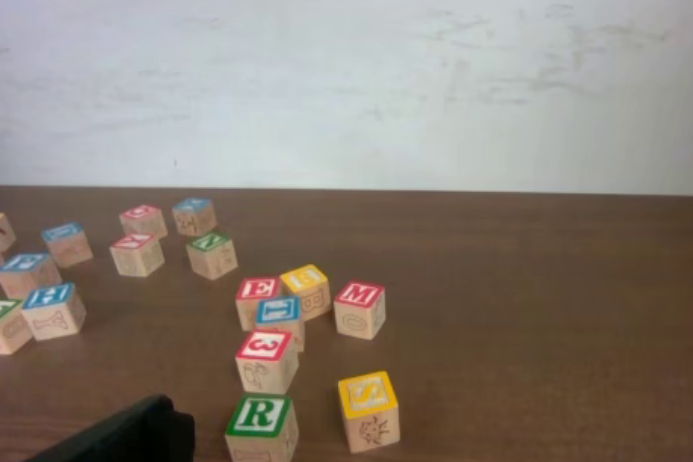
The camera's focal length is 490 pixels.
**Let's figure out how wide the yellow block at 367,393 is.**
0.029 meters

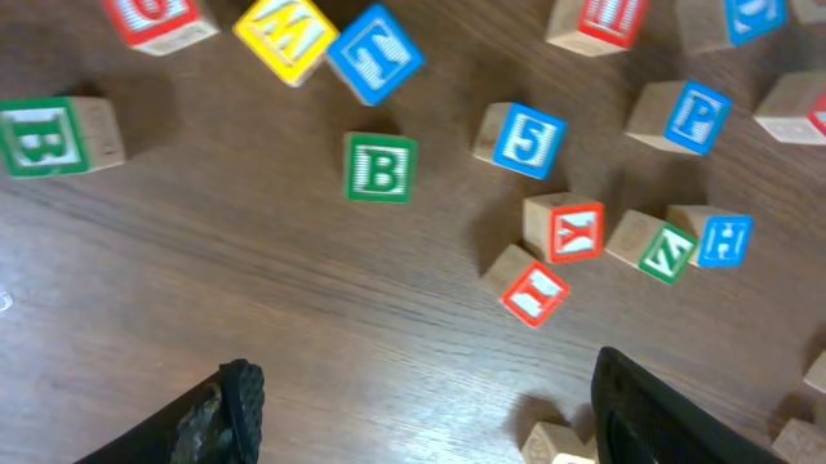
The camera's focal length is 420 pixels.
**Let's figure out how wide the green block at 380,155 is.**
0.032 meters

